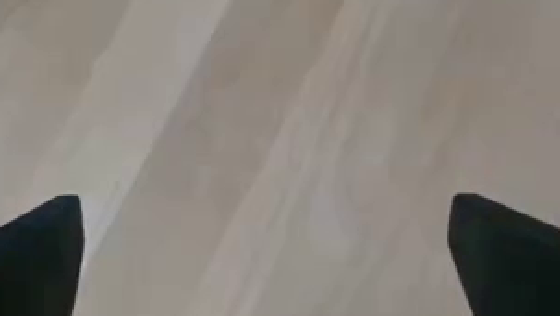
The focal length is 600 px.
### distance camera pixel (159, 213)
24.7cm

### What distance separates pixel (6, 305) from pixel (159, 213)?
17.2cm

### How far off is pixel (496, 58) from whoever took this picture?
23.6cm

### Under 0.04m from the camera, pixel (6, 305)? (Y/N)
N

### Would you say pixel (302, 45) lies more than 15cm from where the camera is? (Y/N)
Y

